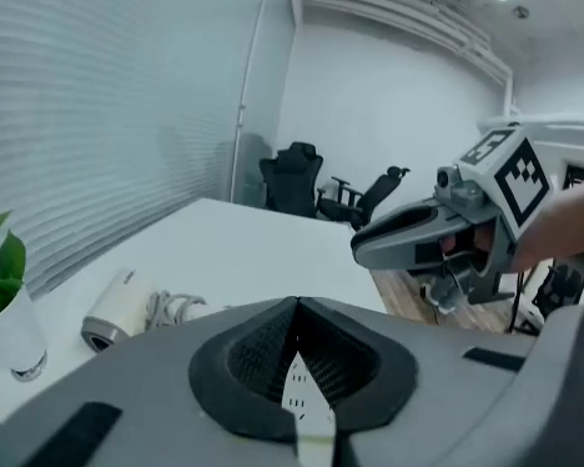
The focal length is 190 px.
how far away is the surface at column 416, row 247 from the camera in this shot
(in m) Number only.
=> 0.138
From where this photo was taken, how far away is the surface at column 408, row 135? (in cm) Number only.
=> 191.0
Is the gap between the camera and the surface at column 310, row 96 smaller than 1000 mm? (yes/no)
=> No
